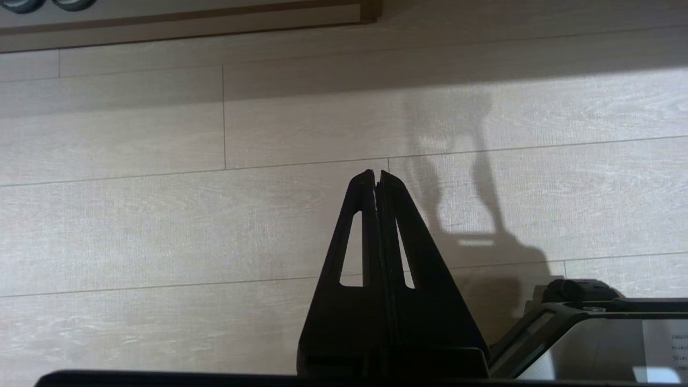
(1) Please give distance of the point at (40,119) from the point at (165,271). Answer in inches. Number only.
Solution: 14.6
(2) Please give distance of the point at (292,171) from the point at (582,61). Answer in inches. Number only.
Solution: 21.5
(3) Please give distance of the point at (471,151) from the point at (543,249). Answer in inches. Number only.
Solution: 8.1
(4) Seen from the camera, which is farther off, the point at (582,61) or the point at (611,369)?
Solution: point at (582,61)
(5) Say the depth of the point at (471,151). Answer in inches. Number only.
Solution: 23.9
(6) Estimate how far from the lens the point at (543,249) is. Answer in inches. Number only.
Solution: 23.2
